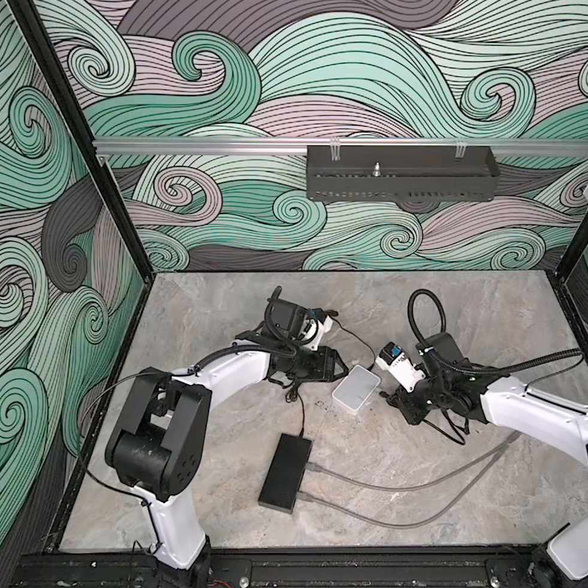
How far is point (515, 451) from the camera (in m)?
0.908
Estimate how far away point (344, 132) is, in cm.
98.0
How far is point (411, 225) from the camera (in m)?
1.186
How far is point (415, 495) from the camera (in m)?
0.845
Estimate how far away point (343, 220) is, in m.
1.158
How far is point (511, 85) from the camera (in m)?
0.904
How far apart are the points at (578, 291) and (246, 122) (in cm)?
98.3
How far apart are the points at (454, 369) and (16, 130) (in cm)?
87.0
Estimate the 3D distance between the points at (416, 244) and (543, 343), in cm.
42.2
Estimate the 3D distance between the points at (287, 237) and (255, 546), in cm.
72.7
